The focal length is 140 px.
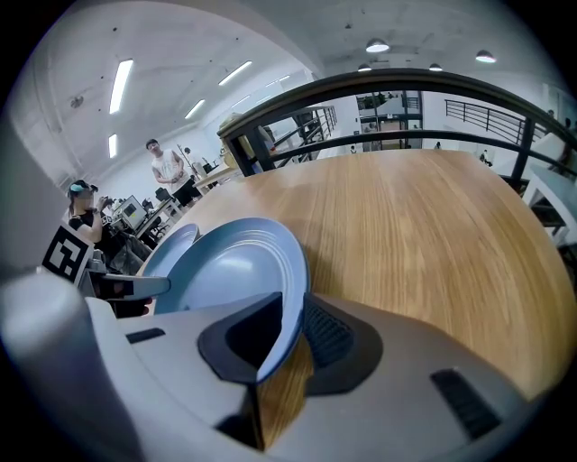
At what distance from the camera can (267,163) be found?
64.5cm

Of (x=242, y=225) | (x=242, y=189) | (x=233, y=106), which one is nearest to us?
(x=242, y=225)

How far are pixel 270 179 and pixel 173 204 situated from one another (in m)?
2.374

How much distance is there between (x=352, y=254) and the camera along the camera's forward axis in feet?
0.538

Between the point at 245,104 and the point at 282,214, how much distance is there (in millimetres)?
5559

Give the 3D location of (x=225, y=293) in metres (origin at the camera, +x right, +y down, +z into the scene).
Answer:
(-0.091, 0.091, 0.161)

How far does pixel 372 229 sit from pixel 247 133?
65.5 centimetres

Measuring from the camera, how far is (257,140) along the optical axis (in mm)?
561

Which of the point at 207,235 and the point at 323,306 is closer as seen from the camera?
the point at 323,306

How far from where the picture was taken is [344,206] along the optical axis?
0.231 meters

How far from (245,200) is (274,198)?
0.112 meters

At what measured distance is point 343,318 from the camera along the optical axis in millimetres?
63

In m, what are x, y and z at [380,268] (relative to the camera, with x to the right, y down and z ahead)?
(0.101, 0.049, 0.137)

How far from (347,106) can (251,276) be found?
675.8cm

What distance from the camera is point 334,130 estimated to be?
152.47 inches

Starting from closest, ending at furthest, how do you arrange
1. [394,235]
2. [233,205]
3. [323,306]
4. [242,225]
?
[323,306]
[394,235]
[242,225]
[233,205]

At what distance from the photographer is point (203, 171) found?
130.6 cm

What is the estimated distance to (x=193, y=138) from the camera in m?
4.182

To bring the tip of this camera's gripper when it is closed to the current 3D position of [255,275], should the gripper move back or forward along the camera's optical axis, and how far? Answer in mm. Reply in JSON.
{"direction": "forward", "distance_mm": 58}

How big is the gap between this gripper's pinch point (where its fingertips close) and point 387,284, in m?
0.110

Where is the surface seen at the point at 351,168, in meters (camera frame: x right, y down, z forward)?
(0.150, -0.152, 0.322)

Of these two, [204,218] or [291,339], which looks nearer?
[291,339]

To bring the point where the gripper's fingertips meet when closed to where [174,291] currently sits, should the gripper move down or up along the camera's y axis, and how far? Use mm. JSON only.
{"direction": "down", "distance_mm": 51}

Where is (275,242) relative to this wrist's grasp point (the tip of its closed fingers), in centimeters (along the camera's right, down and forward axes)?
(-1.6, -3.3, 6.5)

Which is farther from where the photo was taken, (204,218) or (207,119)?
(207,119)

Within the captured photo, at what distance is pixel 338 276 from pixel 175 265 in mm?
255

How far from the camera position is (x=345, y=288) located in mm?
138
